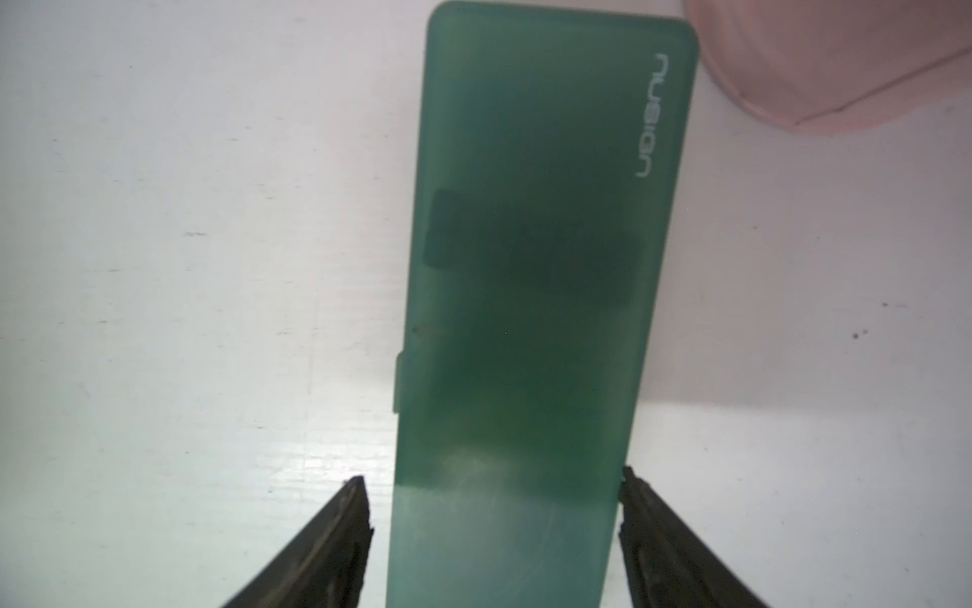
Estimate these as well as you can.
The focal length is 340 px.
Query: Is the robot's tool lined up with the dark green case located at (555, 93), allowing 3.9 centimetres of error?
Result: no
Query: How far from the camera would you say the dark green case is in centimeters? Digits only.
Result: 9
